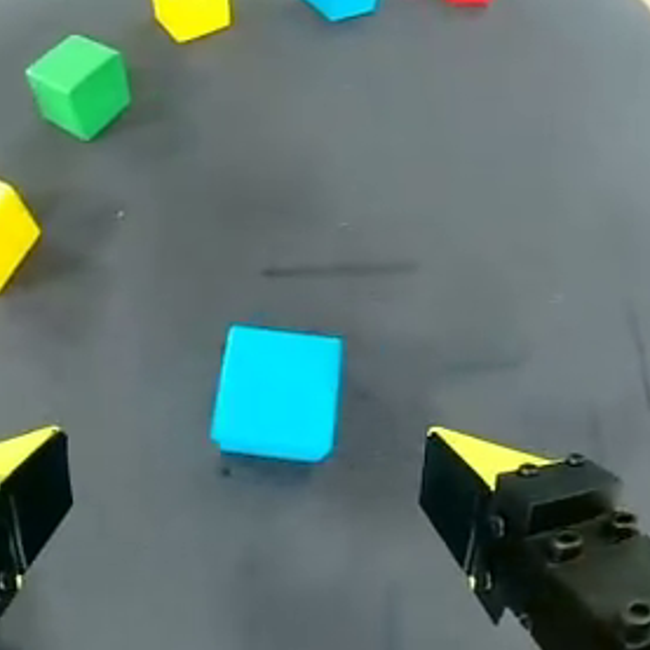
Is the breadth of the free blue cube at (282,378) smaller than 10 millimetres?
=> no
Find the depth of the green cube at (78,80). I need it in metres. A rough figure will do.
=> The green cube at (78,80) sits about 0.18 metres away.
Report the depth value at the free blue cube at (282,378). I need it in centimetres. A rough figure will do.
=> It's roughly 12 centimetres from the lens.
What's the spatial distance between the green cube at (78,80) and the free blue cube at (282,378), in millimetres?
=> Roughly 138 millimetres in a straight line.
